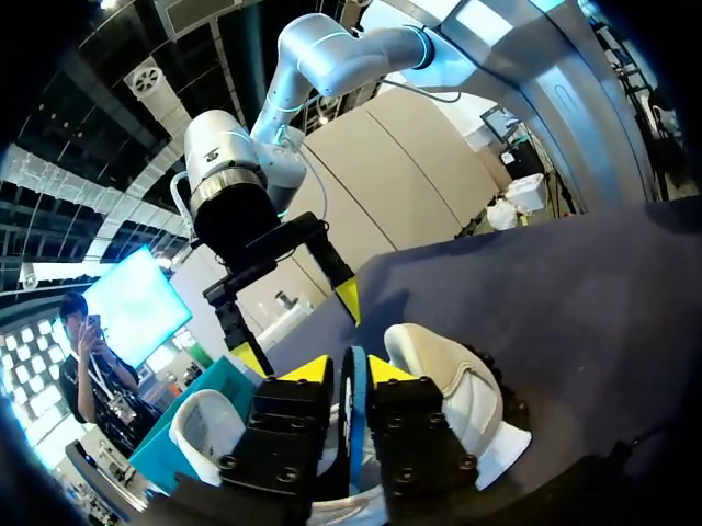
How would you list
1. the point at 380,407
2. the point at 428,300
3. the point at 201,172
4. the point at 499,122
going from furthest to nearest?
the point at 499,122
the point at 428,300
the point at 201,172
the point at 380,407

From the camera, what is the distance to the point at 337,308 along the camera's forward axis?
2.452 ft

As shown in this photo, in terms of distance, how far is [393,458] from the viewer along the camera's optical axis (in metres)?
0.048

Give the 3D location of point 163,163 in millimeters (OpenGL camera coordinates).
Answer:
(-3898, 2209, -3342)

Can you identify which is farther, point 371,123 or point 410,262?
point 371,123

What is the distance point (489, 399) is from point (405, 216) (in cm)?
229.7

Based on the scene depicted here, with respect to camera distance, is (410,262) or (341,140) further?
(341,140)

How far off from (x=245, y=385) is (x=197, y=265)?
209.5 centimetres

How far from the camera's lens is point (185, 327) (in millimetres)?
2164

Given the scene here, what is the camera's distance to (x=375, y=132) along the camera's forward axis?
2.110 m

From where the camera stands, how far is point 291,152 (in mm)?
356

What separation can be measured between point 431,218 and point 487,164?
3.687 ft

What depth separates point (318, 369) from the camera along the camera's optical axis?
3.81 inches

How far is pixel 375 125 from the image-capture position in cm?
210.2

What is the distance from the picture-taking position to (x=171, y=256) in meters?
5.724

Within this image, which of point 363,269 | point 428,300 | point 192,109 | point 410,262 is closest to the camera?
point 428,300

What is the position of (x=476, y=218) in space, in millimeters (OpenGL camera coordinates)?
(1494, 585, -2383)

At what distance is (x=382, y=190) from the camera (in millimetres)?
2183

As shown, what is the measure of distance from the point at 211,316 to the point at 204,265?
22.00 inches

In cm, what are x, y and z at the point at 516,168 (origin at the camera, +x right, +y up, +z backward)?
(172.4, 103.7, -177.0)

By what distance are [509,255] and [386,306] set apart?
0.886 feet

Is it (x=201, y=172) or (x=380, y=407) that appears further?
(x=201, y=172)

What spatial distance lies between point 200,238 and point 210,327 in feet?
8.493
